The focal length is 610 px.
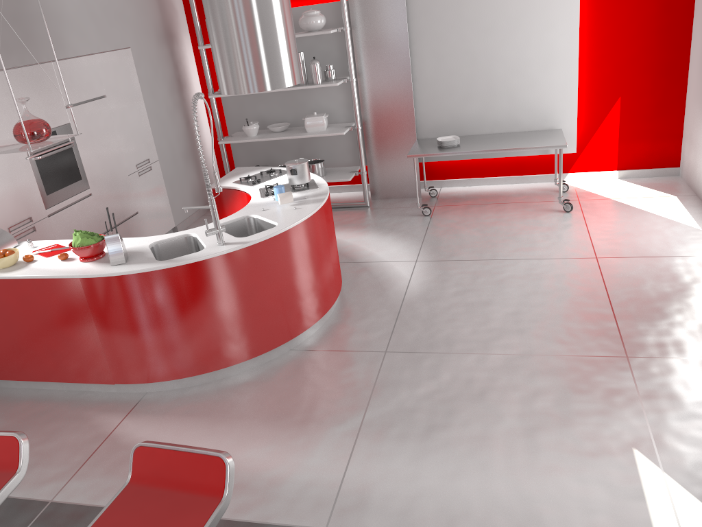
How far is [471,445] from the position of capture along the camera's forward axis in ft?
10.4

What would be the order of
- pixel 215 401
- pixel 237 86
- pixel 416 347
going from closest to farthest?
1. pixel 215 401
2. pixel 416 347
3. pixel 237 86

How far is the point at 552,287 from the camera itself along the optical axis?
4.65m

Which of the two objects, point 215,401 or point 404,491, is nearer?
point 404,491

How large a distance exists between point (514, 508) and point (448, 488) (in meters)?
0.32

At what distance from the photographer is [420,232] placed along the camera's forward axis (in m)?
6.04

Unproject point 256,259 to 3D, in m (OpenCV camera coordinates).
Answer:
(-0.60, -0.03, 3.87)

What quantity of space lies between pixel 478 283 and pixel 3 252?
11.2ft

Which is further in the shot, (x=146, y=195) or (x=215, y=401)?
(x=146, y=195)

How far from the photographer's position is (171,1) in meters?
6.94

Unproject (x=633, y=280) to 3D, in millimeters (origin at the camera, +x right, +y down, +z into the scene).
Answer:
(2131, 132, 4582)

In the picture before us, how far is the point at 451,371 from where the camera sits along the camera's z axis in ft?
12.4

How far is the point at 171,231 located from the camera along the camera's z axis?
22.8 ft

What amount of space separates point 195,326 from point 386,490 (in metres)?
1.60

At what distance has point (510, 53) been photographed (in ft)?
20.7

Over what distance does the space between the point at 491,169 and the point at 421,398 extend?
4.21 meters

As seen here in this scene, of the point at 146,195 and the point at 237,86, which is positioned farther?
the point at 146,195

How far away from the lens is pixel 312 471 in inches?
123

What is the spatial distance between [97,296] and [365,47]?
4166 mm

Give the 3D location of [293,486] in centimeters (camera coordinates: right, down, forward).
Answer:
(-29, 112, 304)

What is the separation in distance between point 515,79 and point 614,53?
1051 mm

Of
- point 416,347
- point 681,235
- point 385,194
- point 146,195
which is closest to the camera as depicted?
point 416,347

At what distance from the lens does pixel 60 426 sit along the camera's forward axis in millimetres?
3766
